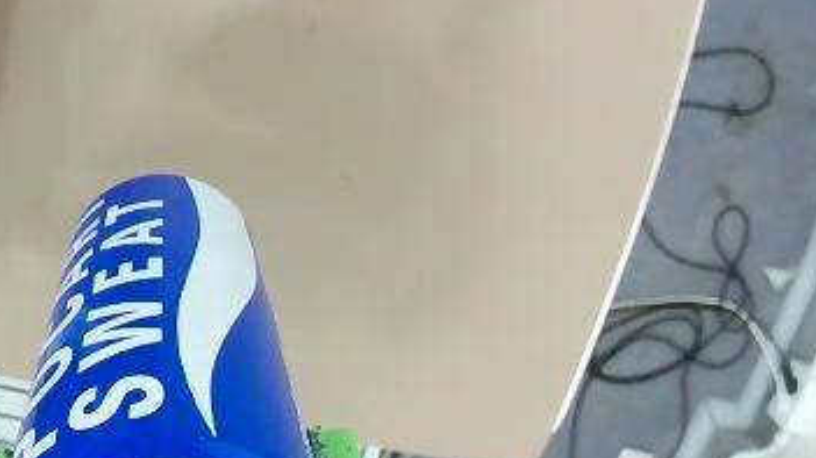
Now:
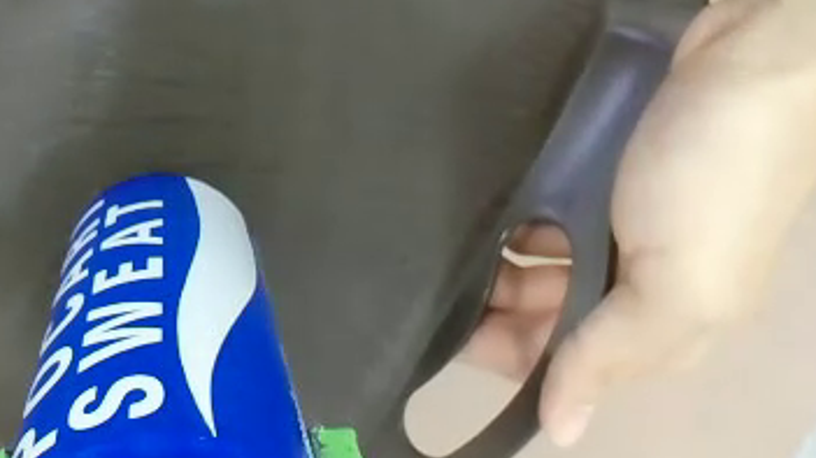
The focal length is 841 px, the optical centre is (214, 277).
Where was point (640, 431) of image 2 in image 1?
[428, 73]
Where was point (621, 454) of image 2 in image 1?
[417, 105]
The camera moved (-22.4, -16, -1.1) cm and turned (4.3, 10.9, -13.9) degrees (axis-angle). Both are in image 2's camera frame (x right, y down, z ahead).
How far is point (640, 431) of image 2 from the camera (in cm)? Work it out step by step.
In image 1: (428, 73)
Lens distortion: too large to triangulate
Depth by eye ≈ 49.4 cm
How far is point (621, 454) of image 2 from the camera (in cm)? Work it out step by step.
In image 1: (417, 105)
Lens distortion: too large to triangulate
Depth by eye ≈ 49.9 cm
